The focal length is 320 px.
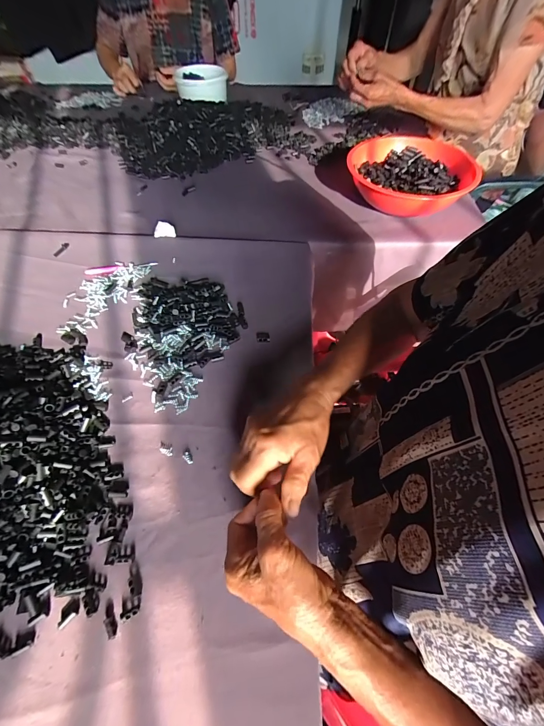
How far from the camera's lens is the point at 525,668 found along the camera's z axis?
0.489 feet

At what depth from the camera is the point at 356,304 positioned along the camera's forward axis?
2.423ft

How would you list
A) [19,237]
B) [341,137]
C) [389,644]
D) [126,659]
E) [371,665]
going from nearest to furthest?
[371,665] < [389,644] < [126,659] < [19,237] < [341,137]

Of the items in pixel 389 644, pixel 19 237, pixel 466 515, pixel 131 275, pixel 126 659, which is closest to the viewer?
pixel 466 515

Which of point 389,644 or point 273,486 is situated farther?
point 273,486

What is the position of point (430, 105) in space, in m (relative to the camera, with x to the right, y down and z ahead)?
(0.379, -0.613, 0.753)

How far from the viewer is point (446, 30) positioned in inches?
30.62

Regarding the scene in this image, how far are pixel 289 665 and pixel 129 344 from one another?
0.40 meters

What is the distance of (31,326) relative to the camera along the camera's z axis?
0.47 m

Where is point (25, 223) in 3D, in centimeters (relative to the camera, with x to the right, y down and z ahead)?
(-50.9, -28.8, 65.0)

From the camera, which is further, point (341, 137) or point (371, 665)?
point (341, 137)

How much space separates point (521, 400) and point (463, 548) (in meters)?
0.09

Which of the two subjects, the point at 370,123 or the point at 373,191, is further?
the point at 370,123

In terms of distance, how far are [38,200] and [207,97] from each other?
1.788 feet

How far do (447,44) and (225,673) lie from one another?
125.5 cm

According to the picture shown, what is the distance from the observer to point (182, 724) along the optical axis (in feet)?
0.82

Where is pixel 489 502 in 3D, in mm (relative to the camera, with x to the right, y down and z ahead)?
(117, 75, 169)

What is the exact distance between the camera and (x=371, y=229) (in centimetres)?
62.6

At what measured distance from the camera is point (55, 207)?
66.8cm

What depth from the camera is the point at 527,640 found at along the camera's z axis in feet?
0.48

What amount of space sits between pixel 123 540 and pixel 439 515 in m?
0.29

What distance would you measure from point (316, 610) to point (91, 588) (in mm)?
212

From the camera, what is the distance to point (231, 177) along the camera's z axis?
29.81 inches
